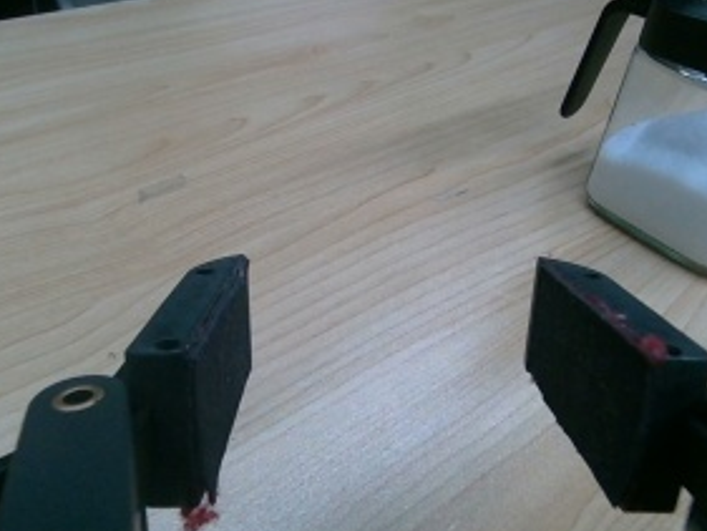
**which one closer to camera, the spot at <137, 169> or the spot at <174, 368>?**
The spot at <174, 368>.

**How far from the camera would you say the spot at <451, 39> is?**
Roughly 38.4 centimeters.

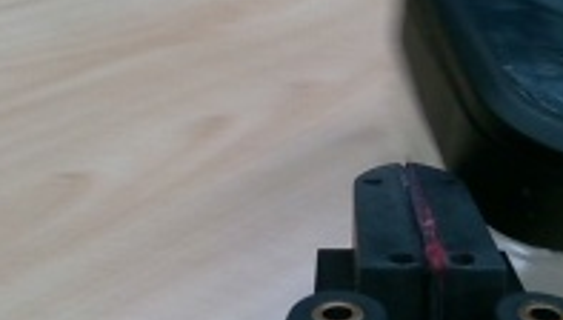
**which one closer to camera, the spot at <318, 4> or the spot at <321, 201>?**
The spot at <321, 201>.

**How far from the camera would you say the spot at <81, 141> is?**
Roughly 20.5 centimeters.

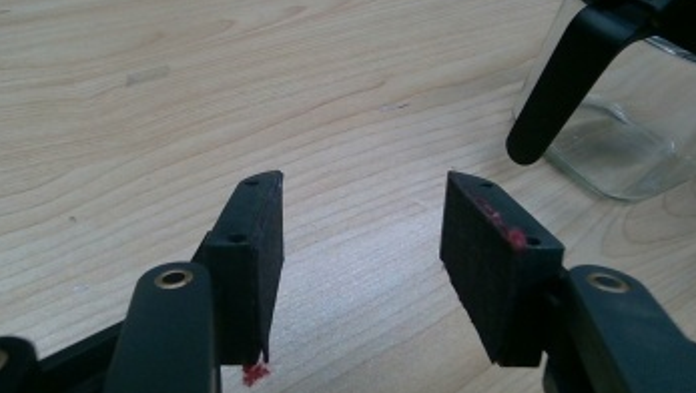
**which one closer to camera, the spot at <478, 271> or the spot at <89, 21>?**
The spot at <478, 271>.

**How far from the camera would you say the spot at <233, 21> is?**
Roughly 26.0 centimeters.

